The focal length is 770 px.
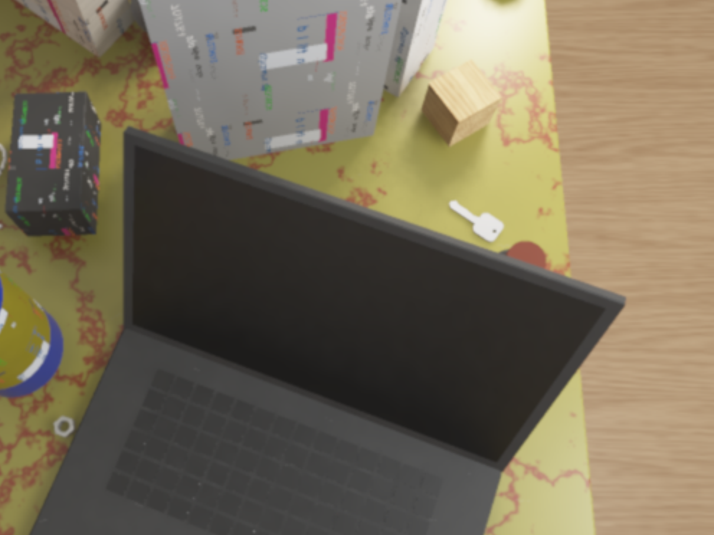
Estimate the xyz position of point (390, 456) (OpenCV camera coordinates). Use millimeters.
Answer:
(28, 161, 657)

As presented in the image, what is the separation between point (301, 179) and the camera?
0.748m

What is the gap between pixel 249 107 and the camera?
666 mm

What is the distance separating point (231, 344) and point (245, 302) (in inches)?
2.27

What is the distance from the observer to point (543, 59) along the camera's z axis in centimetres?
81.2

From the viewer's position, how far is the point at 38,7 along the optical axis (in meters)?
0.767

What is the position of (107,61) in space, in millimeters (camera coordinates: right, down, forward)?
(-256, -212, 774)

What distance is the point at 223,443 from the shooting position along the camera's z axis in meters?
0.647

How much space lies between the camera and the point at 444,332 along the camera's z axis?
571mm

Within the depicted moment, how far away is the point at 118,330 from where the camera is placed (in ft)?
2.246

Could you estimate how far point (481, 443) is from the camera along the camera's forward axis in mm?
644

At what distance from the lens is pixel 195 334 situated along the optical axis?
651 millimetres

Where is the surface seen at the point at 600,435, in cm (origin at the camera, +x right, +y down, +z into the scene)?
(46.6, 32.5, 153.6)

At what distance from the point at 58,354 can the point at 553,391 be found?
41.6 centimetres
